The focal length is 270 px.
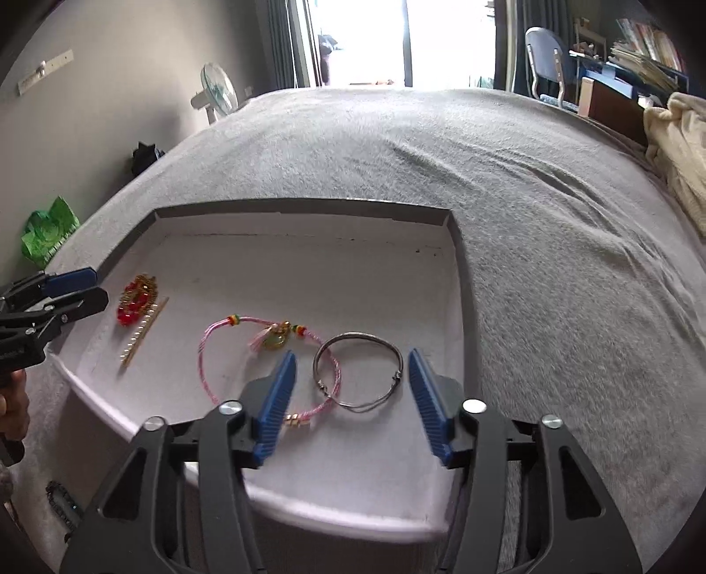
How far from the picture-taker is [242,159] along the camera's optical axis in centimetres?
36.7

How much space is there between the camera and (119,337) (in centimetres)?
16.2

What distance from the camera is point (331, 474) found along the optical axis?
0.354 feet

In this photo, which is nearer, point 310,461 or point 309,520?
point 309,520

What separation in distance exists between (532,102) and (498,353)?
0.883 meters

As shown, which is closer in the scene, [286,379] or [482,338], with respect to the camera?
[286,379]

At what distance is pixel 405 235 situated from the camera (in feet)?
0.644

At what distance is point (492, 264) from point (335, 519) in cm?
19.0

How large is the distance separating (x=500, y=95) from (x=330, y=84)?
2.254 m

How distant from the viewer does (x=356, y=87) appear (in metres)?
0.693

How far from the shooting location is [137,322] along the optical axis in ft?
0.562

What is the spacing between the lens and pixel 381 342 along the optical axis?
152mm

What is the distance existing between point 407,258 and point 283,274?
0.091 m

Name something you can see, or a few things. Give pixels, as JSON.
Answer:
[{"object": "silver bangle", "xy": [358, 372]}, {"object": "pink cord bracelet", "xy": [264, 366]}]

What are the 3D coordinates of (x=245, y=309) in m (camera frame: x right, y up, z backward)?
(-0.071, -0.013, -0.177)

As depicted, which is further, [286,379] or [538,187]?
[538,187]

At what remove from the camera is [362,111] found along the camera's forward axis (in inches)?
19.15

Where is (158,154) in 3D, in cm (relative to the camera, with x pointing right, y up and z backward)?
(-102.0, 72.4, -105.0)
